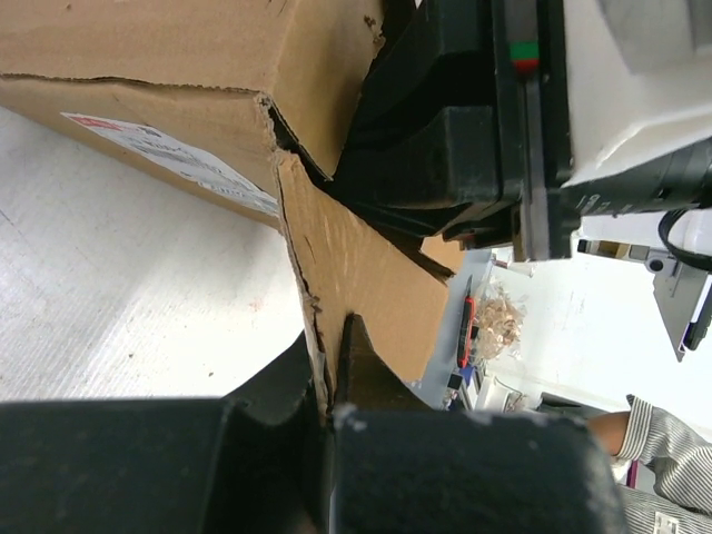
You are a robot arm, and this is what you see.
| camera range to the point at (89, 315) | 0.20 meters. |
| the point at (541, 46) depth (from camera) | 0.10 meters. |
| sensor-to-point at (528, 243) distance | 0.11 meters. |
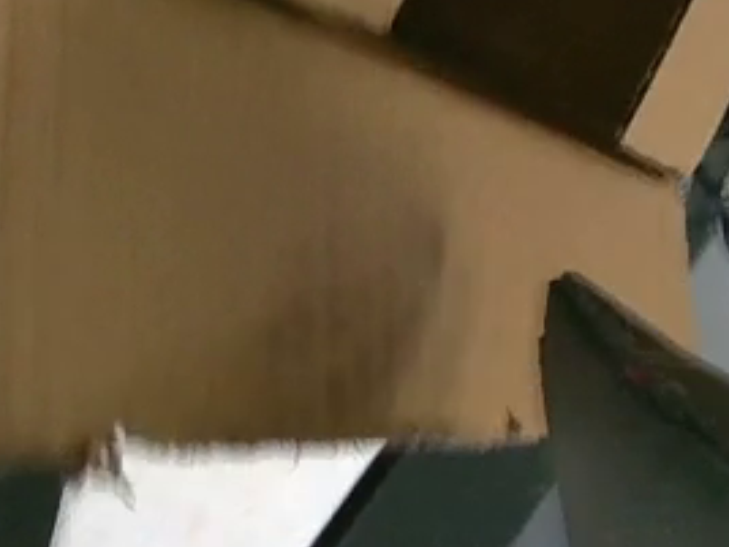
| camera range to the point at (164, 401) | 0.12 meters. |
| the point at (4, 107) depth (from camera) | 0.10 meters. |
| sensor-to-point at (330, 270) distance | 0.14 meters. |
